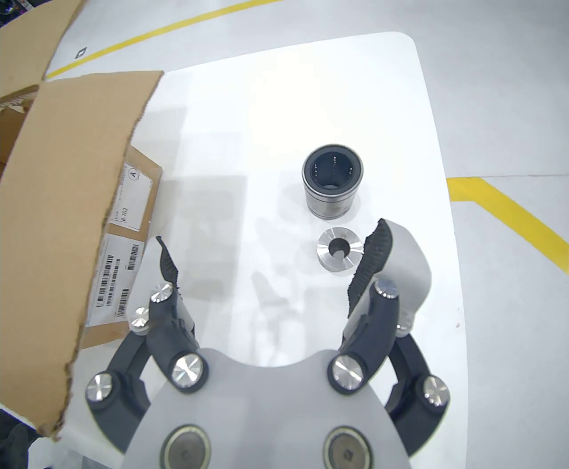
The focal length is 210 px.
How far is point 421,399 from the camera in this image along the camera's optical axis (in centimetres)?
6.1

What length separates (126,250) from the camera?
10.02 inches

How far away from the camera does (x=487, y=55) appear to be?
2.911 ft

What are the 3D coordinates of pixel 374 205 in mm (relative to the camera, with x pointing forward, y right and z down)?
(229, 108, -21)

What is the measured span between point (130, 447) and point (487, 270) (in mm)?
977

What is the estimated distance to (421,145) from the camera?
231 mm

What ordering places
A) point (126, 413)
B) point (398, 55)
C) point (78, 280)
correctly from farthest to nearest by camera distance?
point (398, 55), point (78, 280), point (126, 413)

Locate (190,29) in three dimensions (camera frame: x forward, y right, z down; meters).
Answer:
(1.471, -0.618, -1.449)

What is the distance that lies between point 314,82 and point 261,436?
1.154 ft

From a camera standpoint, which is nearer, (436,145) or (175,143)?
(436,145)

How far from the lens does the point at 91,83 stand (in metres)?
0.142

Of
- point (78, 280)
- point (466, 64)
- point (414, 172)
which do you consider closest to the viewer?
point (78, 280)

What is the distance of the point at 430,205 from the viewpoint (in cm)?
21.4

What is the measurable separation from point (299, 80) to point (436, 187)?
23.0 cm

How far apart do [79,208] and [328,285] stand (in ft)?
0.688

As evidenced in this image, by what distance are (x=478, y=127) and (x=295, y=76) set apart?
97.6cm

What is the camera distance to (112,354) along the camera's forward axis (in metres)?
0.256

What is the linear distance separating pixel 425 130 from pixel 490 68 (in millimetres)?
1235

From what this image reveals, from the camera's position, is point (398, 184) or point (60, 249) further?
point (398, 184)

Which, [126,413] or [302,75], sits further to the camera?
[302,75]

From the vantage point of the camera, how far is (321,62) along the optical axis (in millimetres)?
294

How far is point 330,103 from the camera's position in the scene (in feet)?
0.896

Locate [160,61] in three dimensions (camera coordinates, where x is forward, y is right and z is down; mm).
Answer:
(1447, -817, -1177)
